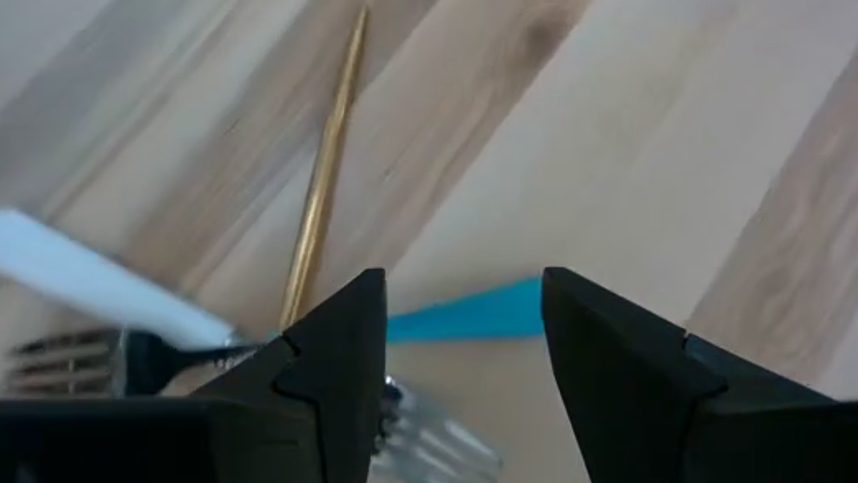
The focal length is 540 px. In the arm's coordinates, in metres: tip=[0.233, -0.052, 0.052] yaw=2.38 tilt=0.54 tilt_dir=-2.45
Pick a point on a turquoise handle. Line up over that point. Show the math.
Turquoise handle: pixel (461, 312)
Going straight down, the gripper lands at: (435, 295)
Gap right in the image ≈ 0.008 m
Gap up in the image ≈ -0.006 m
Image right, in the arm's axes = (cos(yaw), sin(yaw)) = (cos(2.38), sin(2.38)) = (-0.724, 0.690)
Image up, in the arm's axes = (-sin(yaw), cos(yaw)) = (-0.690, -0.724)
Move = gap right × image right + gap up × image up = 0.008 × (-0.724, 0.690) + (-0.006) × (-0.690, -0.724) = (-0.002, 0.010) m
Target = tip + move = (0.233, -0.052) + (-0.002, 0.010) = (0.231, -0.042) m
Distance to move = √((-0.002)² + 0.010²) = 0.010 m
Already lined up (within 0.02 m)? 0.010 < 0.02, so yes
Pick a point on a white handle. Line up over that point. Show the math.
White handle: pixel (91, 281)
Going straight down, the gripper lands at: (435, 295)
Gap right in the image ≈ -0.107 m
Gap up in the image ≈ 0.003 m
Image right, in the arm's axes = (cos(yaw), sin(yaw)) = (cos(2.38), sin(2.38)) = (-0.724, 0.690)
Image up, in the arm's axes = (-sin(yaw), cos(yaw)) = (-0.690, -0.724)
Move = gap right × image right + gap up × image up = -0.107 × (-0.724, 0.690) + 0.003 × (-0.690, -0.724) = (0.075, -0.076) m
Target = tip + move = (0.233, -0.052) + (0.075, -0.076) = (0.308, -0.128) m
Distance to move = √(0.075² + (-0.076)²) = 0.107 m
Already lined up (within 0.02 m)? 0.107 ≥ 0.02, so no
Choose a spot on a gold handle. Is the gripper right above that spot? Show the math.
Gold handle: pixel (326, 164)
Going straight down, the gripper lands at: (435, 295)
Gap right in the image ≈ -0.036 m
Gap up in the image ≈ 0.042 m
Image right, in the arm's axes = (cos(yaw), sin(yaw)) = (cos(2.38), sin(2.38)) = (-0.724, 0.690)
Image up, in the arm's axes = (-sin(yaw), cos(yaw)) = (-0.690, -0.724)
Move = gap right × image right + gap up × image up = -0.036 × (-0.724, 0.690) + 0.042 × (-0.690, -0.724) = (-0.003, -0.055) m
Target = tip + move = (0.233, -0.052) + (-0.003, -0.055) = (0.230, -0.107) m
Distance to move = √((-0.003)² + (-0.055)²) = 0.055 m
Lined up (within 0.02 m)? 0.055 ≥ 0.02, so no
